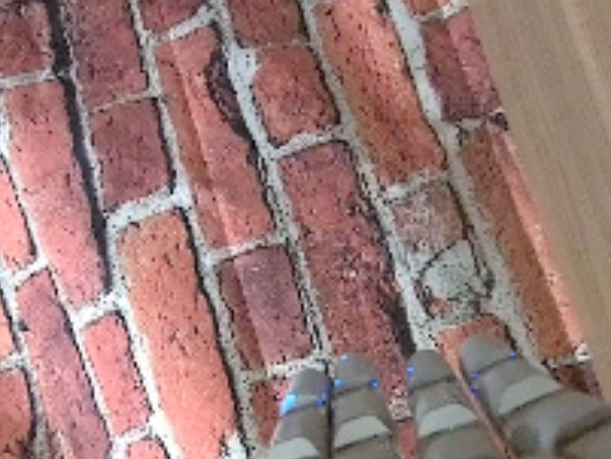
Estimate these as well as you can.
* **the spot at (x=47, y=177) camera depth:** 0.542 metres
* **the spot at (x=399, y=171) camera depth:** 0.534 metres
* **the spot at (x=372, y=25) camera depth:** 0.597 metres
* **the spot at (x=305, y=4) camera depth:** 0.613 metres
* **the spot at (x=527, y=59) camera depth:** 0.466 metres
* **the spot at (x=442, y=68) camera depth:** 0.580 metres
